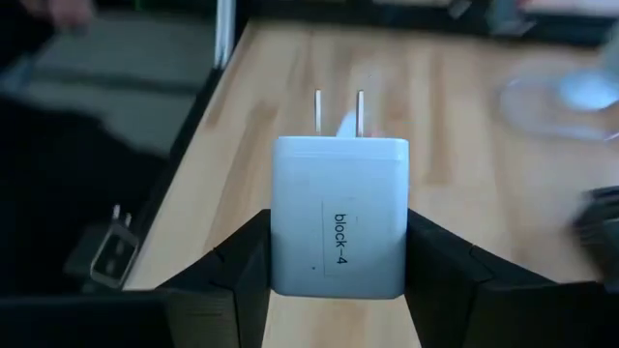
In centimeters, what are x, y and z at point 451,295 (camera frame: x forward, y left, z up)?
(6.8, -3.1, -2.7)

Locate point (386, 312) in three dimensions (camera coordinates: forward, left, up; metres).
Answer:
(0.282, -0.071, -0.128)

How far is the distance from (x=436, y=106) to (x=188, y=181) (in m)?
0.33

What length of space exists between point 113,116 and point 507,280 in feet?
1.59

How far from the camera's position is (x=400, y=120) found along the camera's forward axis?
0.41m

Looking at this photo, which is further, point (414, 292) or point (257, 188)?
point (257, 188)

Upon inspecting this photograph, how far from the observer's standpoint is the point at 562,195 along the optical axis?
339mm

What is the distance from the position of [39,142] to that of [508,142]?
591 millimetres

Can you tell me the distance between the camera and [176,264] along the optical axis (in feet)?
1.02

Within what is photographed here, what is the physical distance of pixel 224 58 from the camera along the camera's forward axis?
18.71 inches

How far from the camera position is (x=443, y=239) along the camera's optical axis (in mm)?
79

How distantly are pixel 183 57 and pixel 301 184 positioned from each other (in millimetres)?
480

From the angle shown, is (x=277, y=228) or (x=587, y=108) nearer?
(x=277, y=228)

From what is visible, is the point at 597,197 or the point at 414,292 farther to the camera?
the point at 597,197

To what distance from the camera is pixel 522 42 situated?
1.571 feet

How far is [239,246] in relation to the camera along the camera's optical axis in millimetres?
76

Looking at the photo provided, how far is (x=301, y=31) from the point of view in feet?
1.70

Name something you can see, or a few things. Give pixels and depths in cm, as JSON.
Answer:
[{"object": "white plug block", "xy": [338, 217], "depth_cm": 8.7}]
